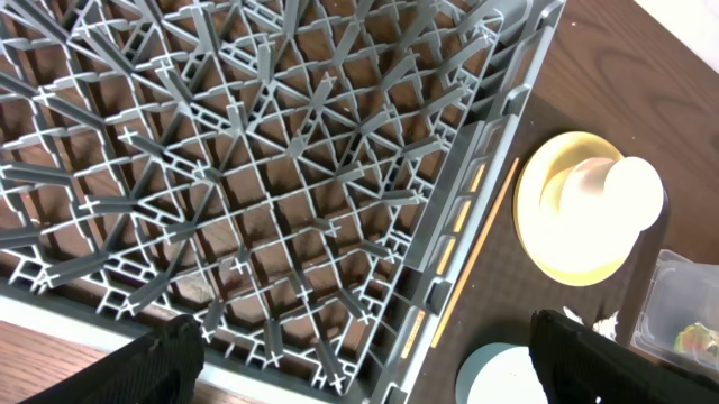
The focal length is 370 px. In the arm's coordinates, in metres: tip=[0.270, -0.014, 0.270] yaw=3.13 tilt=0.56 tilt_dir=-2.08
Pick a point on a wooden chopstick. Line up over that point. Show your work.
Wooden chopstick: pixel (510, 174)
Where the gripper would land: (279, 244)
Gap right in the image: about 0.265 m
Gap up in the image: about 0.079 m
Image right, in the arm's axes = (cos(yaw), sin(yaw)) = (cos(3.13), sin(3.13)) = (-1.000, 0.012)
Image up, in the arm's axes = (-sin(yaw), cos(yaw)) = (-0.012, -1.000)
Move = gap right * image right + gap up * image up = 0.265 * (-1.000, 0.012) + 0.079 * (-0.012, -1.000) = (-0.266, -0.076) m
New position = tip + move = (0.270, -0.014) + (-0.266, -0.076) = (0.004, -0.090) m
Length of the move = sqrt((-0.266)^2 + (-0.076)^2) = 0.277 m
Lined up before moving (within 0.02 m)? 0.277 >= 0.02, so no
